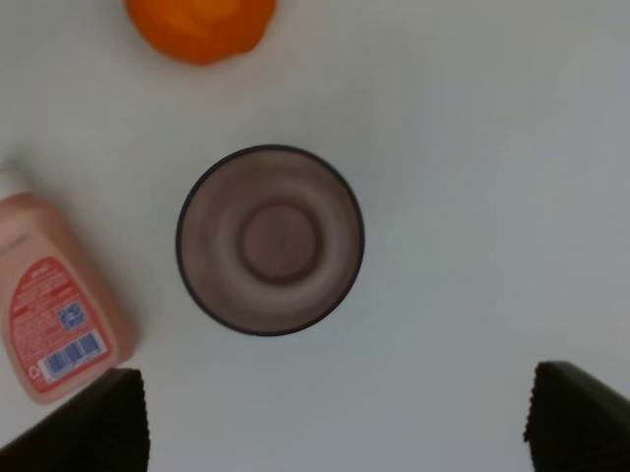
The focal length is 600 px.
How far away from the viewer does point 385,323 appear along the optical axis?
325 millimetres

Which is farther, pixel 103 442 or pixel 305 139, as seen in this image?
pixel 305 139

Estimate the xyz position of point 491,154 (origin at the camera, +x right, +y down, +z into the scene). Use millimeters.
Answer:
(93, -47, 325)

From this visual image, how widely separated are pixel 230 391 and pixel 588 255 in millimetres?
208

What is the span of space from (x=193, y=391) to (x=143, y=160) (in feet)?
0.412

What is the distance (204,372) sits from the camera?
320mm

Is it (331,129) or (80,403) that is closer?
(80,403)

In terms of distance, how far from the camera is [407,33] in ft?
1.053

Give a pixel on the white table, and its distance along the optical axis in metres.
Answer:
[472,147], 0.324 metres

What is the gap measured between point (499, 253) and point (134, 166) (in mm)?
202

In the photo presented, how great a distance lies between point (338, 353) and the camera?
0.324 m

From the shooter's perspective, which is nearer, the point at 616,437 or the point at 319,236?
the point at 616,437

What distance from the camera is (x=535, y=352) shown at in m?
0.331

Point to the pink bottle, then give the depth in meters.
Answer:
(54,315), 0.283 meters

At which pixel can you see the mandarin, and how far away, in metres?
(202, 24), 0.269 metres

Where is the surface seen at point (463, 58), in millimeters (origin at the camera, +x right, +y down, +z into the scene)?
(77, -98, 322)

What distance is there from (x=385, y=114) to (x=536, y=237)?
0.350 ft

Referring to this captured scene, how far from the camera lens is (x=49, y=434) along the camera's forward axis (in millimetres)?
93

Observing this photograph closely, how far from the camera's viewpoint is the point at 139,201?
12.47 inches

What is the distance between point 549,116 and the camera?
1.070ft
